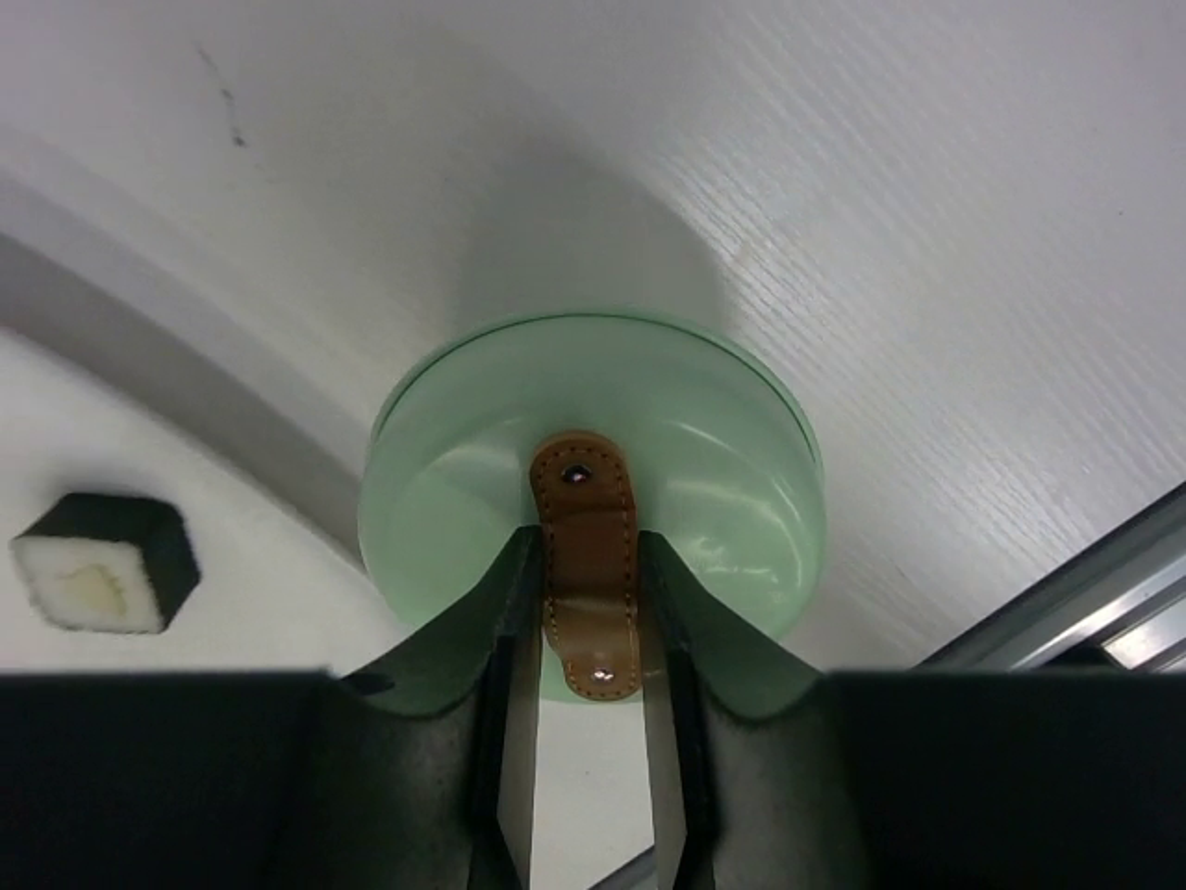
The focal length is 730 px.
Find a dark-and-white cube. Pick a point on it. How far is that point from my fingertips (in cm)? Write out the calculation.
Where the fingertips would meet: pixel (592, 548), depth ≈ 14.9 cm
Dark-and-white cube: pixel (104, 564), depth ≈ 21.8 cm
Forward = object depth − fingertip depth = 21.8 − 14.9 = 6.9 cm
Right of the fingertips ≈ -14.9 cm
Down from the fingertips ≈ 1.4 cm
Distance = √(forward² + right² + down²) = √(6.9² + (-14.9)² + 1.4²) = 16.5 cm
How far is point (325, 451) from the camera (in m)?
0.232
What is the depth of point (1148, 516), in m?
0.253
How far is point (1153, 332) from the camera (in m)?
0.215
